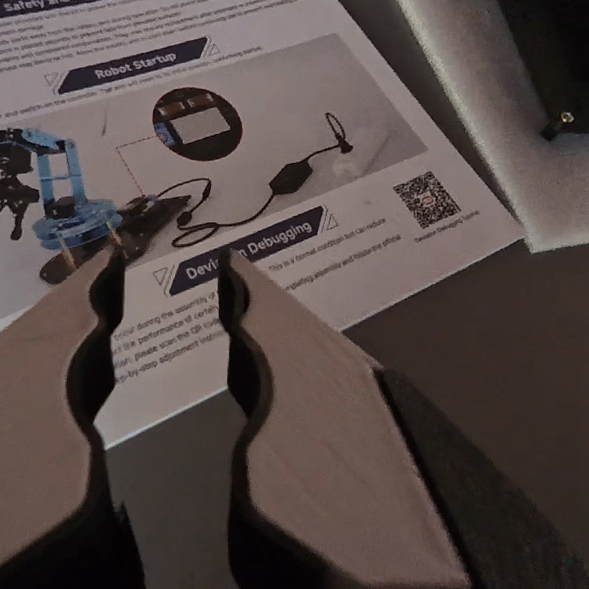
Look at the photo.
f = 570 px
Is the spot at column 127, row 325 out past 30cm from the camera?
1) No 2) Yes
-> 1) No
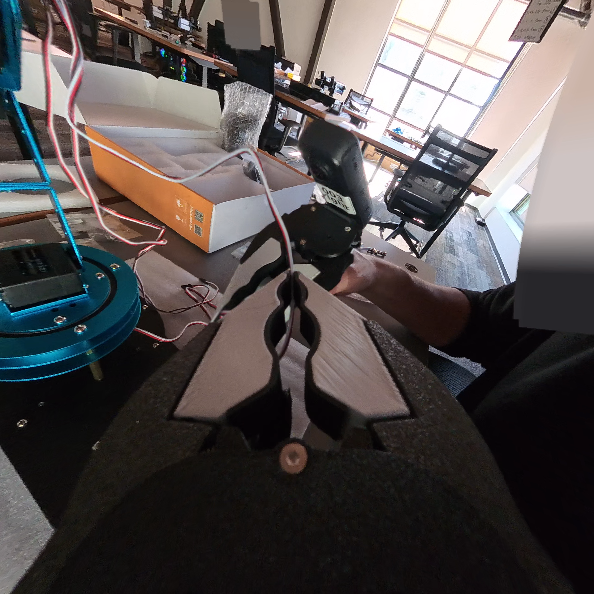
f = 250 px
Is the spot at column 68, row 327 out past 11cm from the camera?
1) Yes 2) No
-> 1) Yes
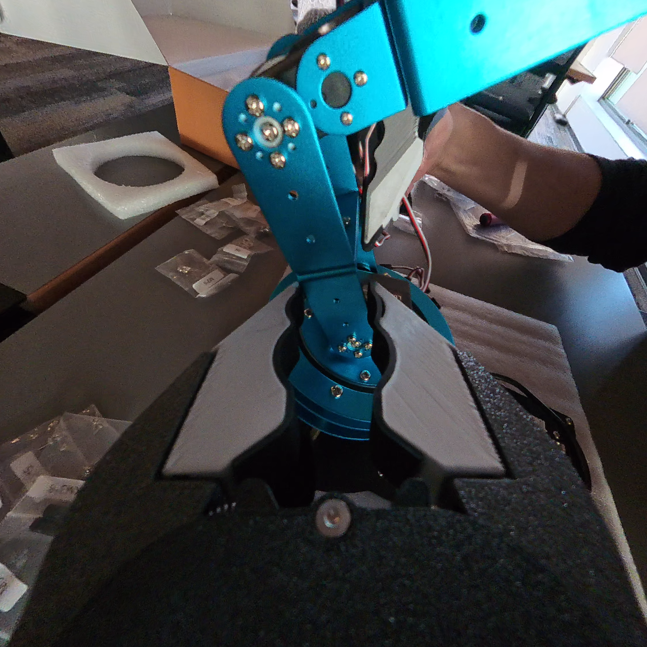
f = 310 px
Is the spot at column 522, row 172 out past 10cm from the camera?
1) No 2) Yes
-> 2) Yes
